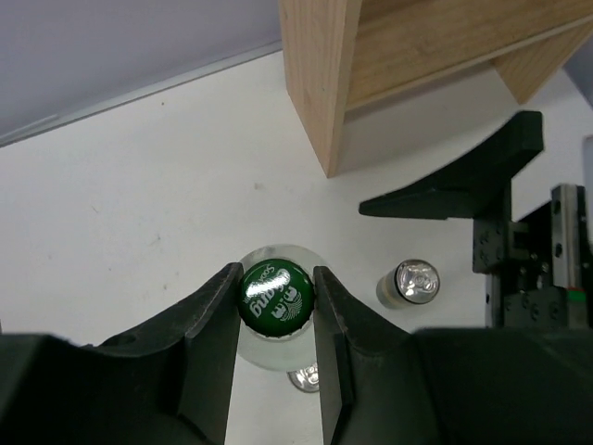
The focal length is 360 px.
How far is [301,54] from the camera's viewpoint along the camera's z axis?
1.560ft

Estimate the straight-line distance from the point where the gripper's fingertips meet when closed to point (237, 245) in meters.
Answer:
0.479

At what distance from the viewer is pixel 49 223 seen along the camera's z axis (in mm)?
644

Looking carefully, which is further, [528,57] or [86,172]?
[86,172]

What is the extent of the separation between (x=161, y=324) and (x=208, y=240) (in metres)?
0.553

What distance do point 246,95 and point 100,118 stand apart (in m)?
0.291

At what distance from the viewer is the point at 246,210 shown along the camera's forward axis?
636 millimetres

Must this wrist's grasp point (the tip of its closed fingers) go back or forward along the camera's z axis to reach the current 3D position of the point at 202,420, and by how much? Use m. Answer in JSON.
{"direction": "back", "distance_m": 0.065}

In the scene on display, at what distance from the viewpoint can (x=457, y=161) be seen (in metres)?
0.204

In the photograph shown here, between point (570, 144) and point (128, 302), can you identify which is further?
point (570, 144)

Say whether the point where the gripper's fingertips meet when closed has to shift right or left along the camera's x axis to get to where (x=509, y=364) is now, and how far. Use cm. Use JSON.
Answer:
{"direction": "right", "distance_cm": 2.5}

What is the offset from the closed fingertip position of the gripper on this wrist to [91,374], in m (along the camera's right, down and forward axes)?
(-0.020, 0.001, -0.105)

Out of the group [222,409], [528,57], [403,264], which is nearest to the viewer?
[222,409]

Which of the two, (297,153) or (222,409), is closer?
(222,409)

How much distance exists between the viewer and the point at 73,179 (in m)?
0.668

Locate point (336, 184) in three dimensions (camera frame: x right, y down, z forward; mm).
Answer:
(78, -76, 642)

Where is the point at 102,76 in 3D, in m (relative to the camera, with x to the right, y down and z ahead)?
(-0.345, -0.274, 0.649)

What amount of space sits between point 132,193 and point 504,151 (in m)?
0.621

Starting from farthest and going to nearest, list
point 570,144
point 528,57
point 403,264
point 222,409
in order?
point 570,144 → point 528,57 → point 403,264 → point 222,409

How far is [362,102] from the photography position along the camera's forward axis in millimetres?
451

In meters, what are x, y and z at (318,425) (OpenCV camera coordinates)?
(0.038, 0.294, 0.537)

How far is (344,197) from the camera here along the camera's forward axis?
635 millimetres

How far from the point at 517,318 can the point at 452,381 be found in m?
0.182

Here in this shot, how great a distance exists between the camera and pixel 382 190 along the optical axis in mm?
636

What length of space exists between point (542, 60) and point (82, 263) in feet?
2.709

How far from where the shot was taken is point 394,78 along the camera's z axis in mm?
452

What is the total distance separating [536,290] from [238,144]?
578mm
